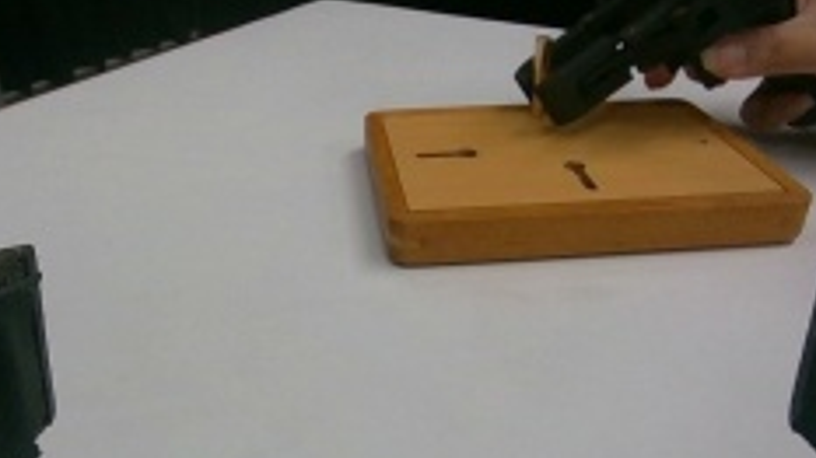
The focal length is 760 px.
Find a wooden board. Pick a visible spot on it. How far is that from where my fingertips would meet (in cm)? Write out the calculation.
Where the fingertips would meet: at (415, 302), depth ~ 11.4 cm
Wooden board: at (502, 190), depth ~ 31.1 cm
Forward = object depth - fingertip depth = 31.1 - 11.4 = 19.7 cm
Right of the fingertips ~ 5.2 cm
Down from the fingertips ~ -3.3 cm
Total distance = sqrt(forward**2 + right**2 + down**2) = sqrt(19.7**2 + 5.2**2 + (-3.3)**2) = 20.6 cm
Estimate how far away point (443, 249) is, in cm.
29.9
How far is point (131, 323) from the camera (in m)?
0.276
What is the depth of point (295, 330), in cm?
26.9
